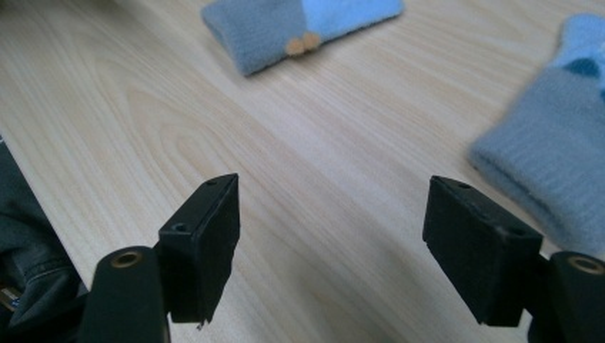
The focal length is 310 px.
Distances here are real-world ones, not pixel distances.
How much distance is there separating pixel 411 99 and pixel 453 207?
8.8 cm

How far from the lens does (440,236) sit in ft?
0.293

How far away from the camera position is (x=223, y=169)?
150mm

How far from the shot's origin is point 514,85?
152 millimetres

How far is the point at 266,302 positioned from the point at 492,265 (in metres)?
0.083

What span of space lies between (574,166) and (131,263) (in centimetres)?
14.4

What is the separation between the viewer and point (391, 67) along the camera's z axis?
0.547 feet

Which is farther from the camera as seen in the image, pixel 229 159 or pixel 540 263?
pixel 229 159

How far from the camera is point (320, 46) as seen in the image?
0.593ft

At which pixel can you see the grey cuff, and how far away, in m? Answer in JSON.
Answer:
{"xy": [551, 172], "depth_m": 0.113}

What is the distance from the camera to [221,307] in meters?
0.121

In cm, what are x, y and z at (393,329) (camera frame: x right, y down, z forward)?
(3.3, 5.7, 11.1)

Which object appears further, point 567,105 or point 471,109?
point 471,109

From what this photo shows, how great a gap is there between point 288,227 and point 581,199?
10.7 cm

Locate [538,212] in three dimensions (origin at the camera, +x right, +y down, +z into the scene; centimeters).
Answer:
(8.9, 1.5, 11.5)

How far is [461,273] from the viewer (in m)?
0.079

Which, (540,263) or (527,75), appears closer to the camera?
(540,263)

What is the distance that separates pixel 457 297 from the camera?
0.113 meters
